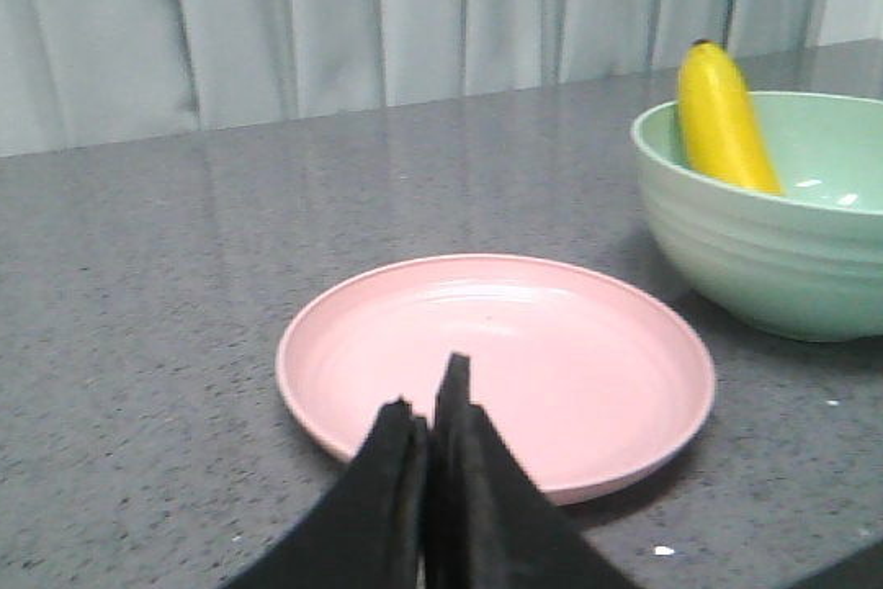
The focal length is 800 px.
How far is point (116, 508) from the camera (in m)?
0.313
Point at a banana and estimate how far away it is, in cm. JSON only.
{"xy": [713, 108], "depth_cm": 45.2}
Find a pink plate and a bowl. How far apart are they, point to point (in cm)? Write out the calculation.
Pink plate: at (594, 380), depth ≈ 37.7 cm
Bowl: at (844, 257), depth ≈ 34.9 cm
Difference in the image plane ≈ 11.7 cm
Depth difference = 37.7 − 34.9 = 2.8 cm
Distance = √(difference in the image plane² + depth difference²) = √(11.7² + 2.8²) = 12.0 cm
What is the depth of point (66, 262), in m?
0.507
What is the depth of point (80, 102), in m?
0.698
